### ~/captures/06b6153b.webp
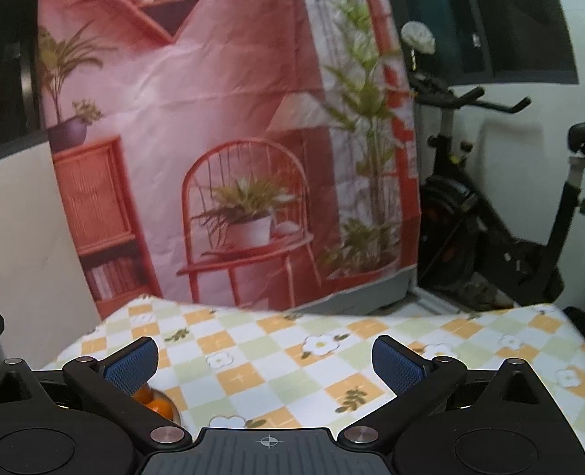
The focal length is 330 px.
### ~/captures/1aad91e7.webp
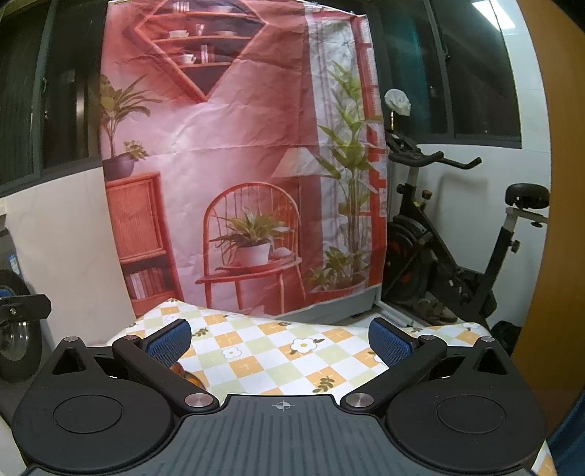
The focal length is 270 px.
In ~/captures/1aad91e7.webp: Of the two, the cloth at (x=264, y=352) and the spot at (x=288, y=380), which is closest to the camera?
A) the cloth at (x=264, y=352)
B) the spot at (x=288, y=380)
B
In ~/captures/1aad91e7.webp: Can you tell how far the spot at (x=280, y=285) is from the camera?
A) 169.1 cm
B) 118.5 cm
B
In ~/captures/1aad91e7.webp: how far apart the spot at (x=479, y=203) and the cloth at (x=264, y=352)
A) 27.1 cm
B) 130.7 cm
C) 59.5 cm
B
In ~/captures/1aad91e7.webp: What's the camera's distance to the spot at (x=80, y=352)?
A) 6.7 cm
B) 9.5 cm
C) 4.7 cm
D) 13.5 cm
A
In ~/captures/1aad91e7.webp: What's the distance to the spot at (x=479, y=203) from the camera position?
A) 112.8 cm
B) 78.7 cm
A
